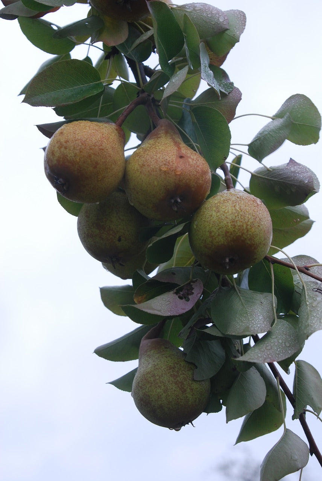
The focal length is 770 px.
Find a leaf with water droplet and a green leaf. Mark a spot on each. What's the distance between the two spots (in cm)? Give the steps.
Leaf with water droplet: at (284, 185), depth ~ 69.1 cm
Green leaf: at (64, 83), depth ~ 64.7 cm
Gap across the image ~ 20.7 cm
Depth gap = 69.1 - 64.7 = 4.4 cm
Total distance = sqrt(gap across the image**2 + depth gap**2) = sqrt(20.7**2 + 4.4**2) = 21.2 cm
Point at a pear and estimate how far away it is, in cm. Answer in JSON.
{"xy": [167, 384], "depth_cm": 62.4}
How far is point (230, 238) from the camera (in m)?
0.591
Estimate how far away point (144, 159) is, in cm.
60.5
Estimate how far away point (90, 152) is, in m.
0.592
